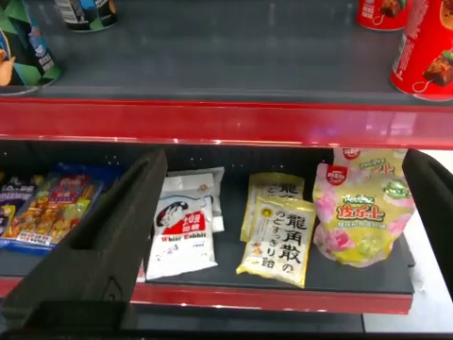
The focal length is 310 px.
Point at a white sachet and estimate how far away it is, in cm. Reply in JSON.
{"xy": [183, 236], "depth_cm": 63.3}
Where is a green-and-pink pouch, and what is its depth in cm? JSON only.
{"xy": [364, 212], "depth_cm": 54.5}
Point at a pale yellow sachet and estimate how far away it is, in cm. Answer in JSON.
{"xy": [279, 236], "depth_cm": 63.8}
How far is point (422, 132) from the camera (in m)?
0.284
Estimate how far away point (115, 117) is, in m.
0.291
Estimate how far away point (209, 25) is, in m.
0.424
